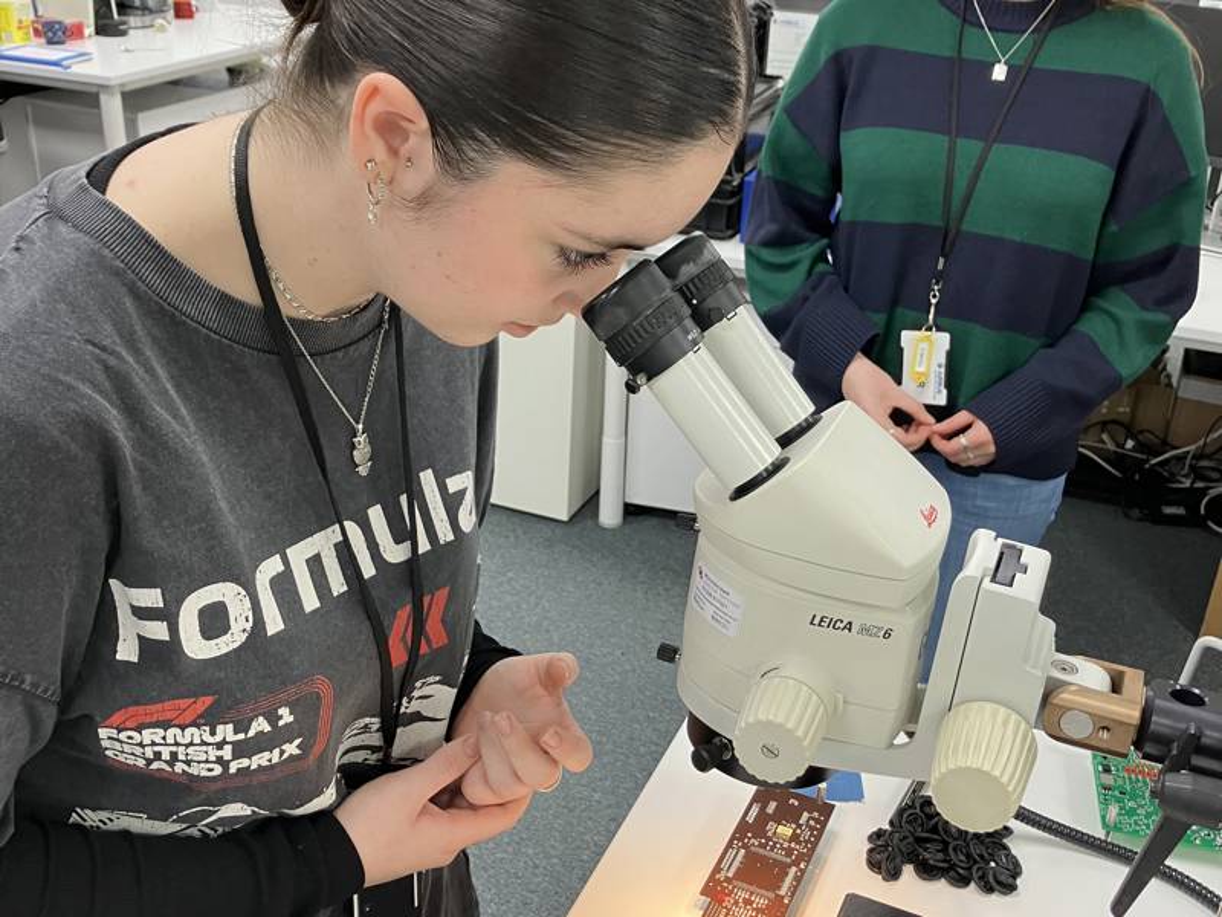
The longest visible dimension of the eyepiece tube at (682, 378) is 12.7 centimetres.
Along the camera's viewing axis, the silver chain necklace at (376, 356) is 114.7 centimetres out.
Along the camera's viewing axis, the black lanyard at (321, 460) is 108.9 centimetres out.
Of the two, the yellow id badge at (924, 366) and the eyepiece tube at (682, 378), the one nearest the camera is the eyepiece tube.
